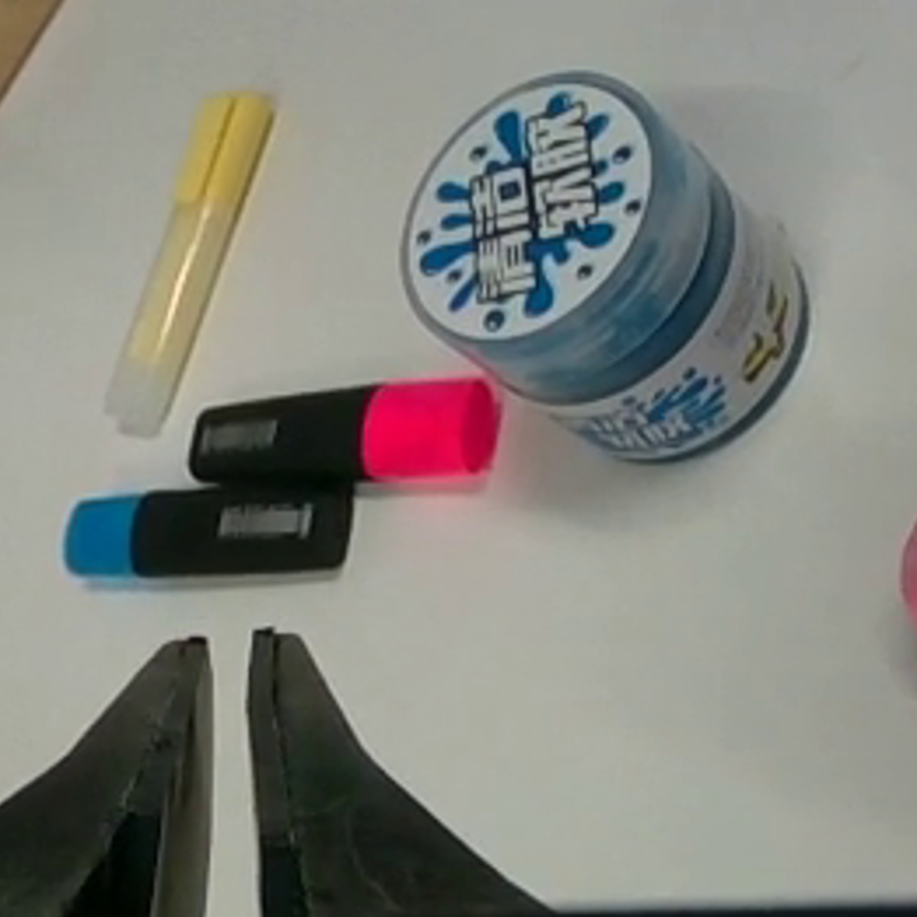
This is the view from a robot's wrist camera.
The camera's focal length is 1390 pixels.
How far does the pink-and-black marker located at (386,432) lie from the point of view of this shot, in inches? Approx. 14.2 inches.
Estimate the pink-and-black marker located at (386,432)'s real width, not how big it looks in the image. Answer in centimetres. Approx. 2.5 centimetres.
